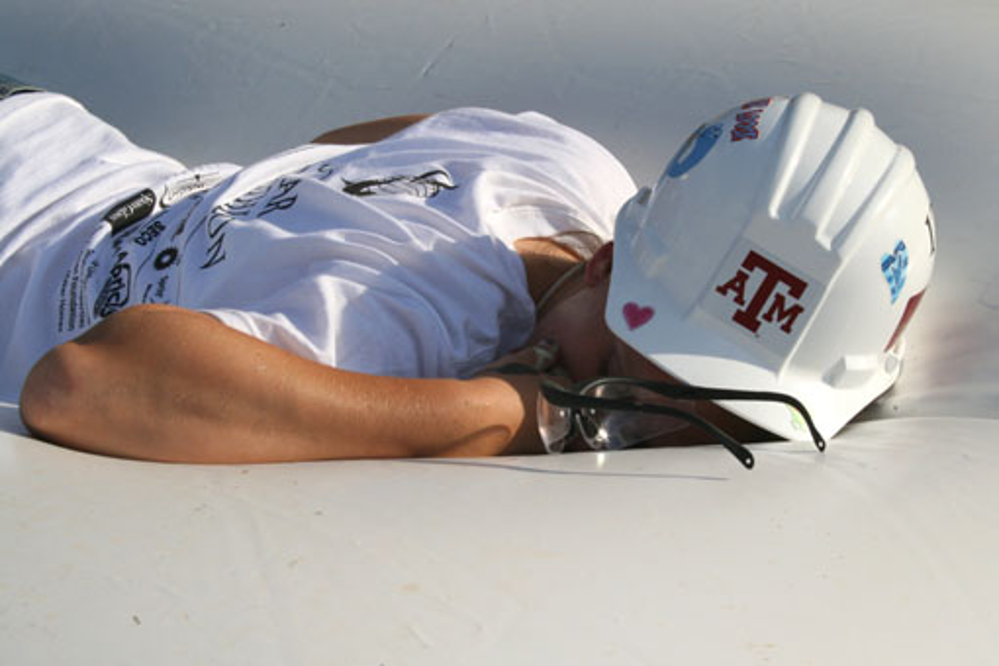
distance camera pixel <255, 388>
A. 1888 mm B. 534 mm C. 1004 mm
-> C. 1004 mm
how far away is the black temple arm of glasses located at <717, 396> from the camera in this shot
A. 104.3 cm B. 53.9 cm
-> A. 104.3 cm
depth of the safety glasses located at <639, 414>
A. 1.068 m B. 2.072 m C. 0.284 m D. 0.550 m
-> A. 1.068 m
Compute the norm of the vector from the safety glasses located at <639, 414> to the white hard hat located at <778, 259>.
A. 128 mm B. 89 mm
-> A. 128 mm
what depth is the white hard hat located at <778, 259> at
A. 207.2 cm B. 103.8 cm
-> B. 103.8 cm
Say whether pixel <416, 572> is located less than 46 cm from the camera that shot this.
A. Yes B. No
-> B. No
